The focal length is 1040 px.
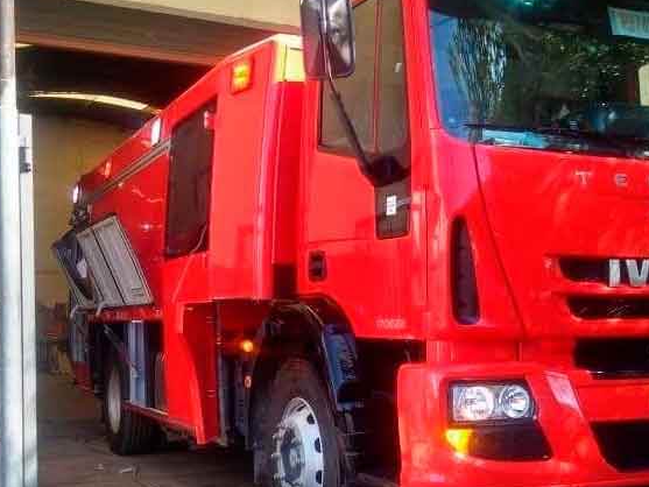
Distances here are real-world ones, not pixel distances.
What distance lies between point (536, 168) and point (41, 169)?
745 inches

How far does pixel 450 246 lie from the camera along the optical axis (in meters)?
4.29

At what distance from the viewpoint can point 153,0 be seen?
1049cm

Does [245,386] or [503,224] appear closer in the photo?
[503,224]

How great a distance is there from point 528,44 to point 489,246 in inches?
42.3

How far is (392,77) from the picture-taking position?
15.8ft

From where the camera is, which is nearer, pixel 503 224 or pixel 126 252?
pixel 503 224

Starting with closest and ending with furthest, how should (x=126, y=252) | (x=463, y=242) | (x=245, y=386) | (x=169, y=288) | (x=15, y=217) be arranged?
1. (x=463, y=242)
2. (x=15, y=217)
3. (x=245, y=386)
4. (x=169, y=288)
5. (x=126, y=252)

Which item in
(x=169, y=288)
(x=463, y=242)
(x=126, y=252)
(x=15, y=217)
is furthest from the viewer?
(x=126, y=252)

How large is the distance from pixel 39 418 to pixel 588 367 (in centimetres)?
1019

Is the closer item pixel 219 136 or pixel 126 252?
pixel 219 136

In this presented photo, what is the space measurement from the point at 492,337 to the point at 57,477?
18.1ft

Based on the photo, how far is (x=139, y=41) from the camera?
1204cm

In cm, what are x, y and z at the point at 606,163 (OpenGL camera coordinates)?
(125, 35, -456)

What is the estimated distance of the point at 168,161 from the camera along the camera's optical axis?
7.92 metres

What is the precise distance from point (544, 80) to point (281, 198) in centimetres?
163

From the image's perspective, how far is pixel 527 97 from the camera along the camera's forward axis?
4.66 metres

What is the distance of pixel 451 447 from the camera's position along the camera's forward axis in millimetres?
4178

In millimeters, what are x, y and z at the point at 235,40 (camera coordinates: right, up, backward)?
(-1047, 2405, -12255)

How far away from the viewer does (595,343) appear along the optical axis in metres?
4.54

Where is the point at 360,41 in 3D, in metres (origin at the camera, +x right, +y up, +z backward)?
(0.18, 1.01, -5.14)

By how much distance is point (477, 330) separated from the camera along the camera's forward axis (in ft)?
14.0

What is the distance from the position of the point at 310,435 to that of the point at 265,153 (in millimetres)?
1544
